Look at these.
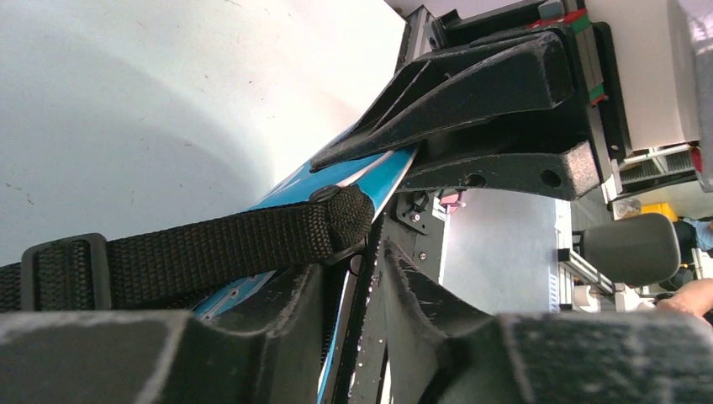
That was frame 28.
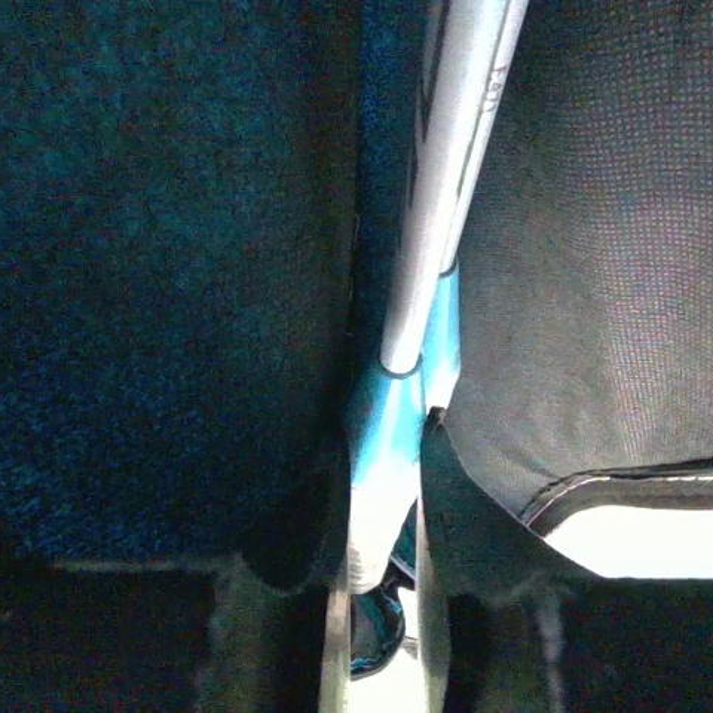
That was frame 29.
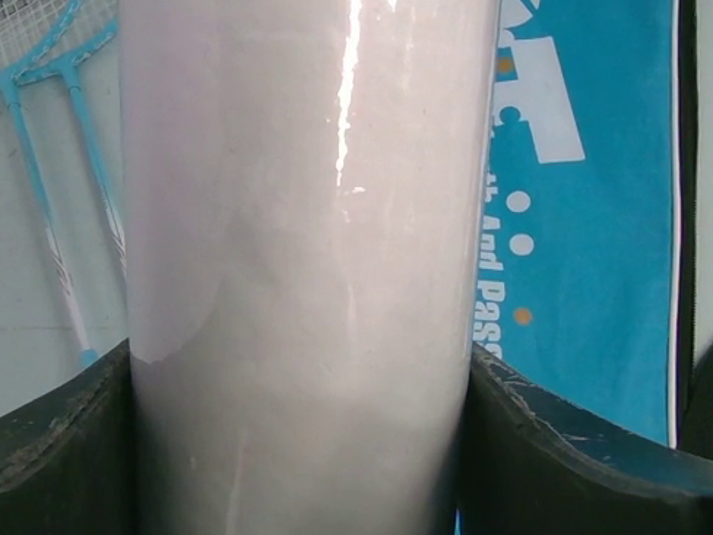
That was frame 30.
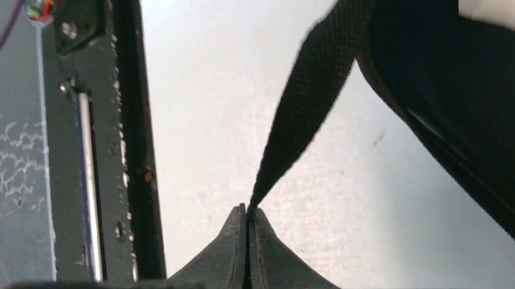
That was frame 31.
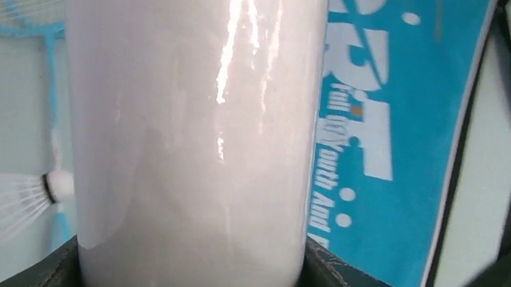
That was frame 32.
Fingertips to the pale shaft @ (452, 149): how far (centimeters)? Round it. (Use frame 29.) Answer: 8 centimeters
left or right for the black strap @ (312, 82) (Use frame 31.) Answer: right
